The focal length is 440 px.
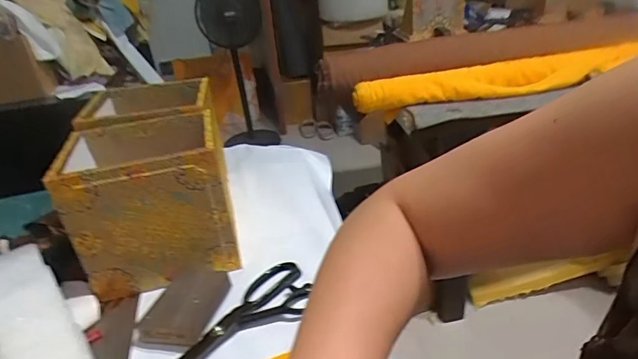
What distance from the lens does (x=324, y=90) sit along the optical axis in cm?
110.9

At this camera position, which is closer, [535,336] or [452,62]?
[535,336]

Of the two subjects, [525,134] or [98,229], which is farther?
[98,229]

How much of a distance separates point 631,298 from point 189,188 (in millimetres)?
444

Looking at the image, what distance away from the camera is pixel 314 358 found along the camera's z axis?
255mm

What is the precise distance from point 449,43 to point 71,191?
0.917 m

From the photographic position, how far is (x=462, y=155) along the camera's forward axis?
333 millimetres

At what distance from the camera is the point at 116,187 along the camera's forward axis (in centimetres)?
51.1

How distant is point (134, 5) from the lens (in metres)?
1.544

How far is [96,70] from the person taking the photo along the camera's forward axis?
1288mm

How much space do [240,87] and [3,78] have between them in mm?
1809

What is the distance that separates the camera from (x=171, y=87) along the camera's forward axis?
2.441ft

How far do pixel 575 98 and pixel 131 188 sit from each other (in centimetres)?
45.1

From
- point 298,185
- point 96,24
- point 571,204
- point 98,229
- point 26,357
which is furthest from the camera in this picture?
point 96,24

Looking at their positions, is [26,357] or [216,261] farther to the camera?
[216,261]

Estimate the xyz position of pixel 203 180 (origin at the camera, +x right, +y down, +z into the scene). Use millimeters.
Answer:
(-137, 1, 532)

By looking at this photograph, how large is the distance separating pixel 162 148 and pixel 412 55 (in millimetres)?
675

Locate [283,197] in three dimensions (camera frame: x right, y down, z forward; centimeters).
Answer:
(-6.3, 3.3, 79.9)

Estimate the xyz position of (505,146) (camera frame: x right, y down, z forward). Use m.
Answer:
(0.126, -0.022, 0.296)

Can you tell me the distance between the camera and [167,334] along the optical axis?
486 millimetres

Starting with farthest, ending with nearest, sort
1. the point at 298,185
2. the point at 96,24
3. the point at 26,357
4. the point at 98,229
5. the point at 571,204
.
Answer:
1. the point at 96,24
2. the point at 298,185
3. the point at 98,229
4. the point at 26,357
5. the point at 571,204

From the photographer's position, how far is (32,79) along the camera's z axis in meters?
1.151

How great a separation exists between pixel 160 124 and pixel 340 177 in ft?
5.296
